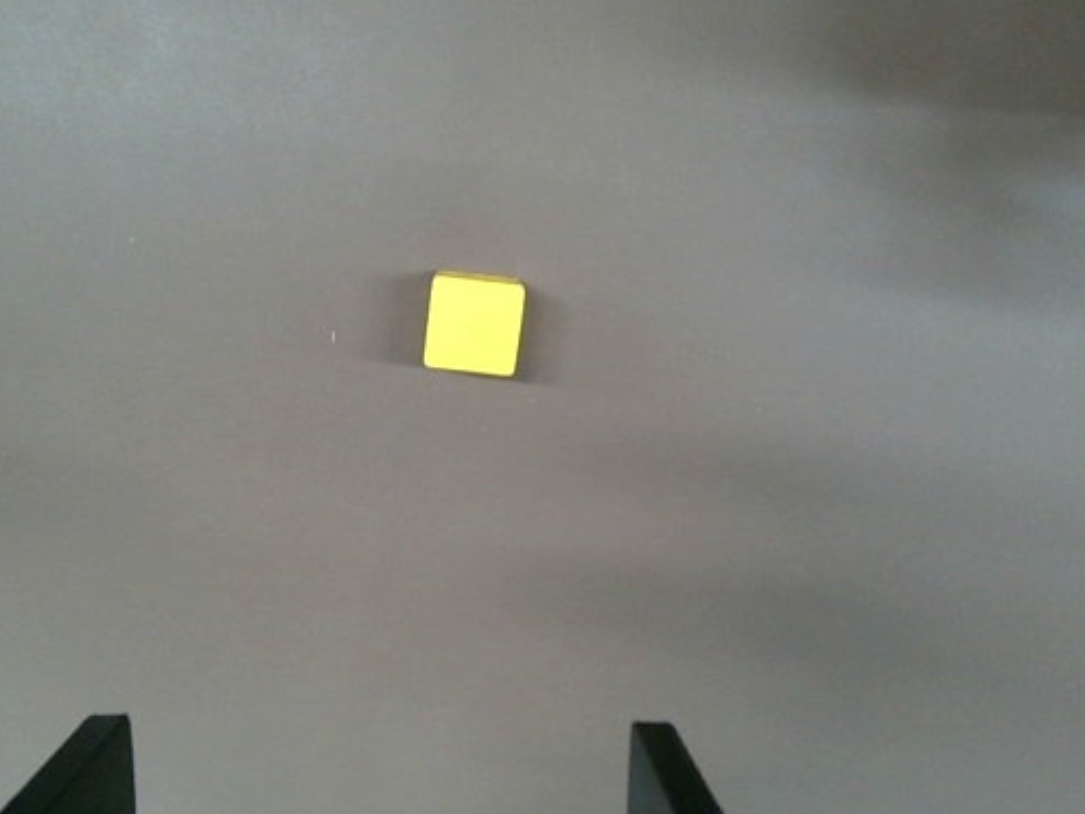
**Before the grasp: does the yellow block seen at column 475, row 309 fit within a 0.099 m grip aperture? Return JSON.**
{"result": true}

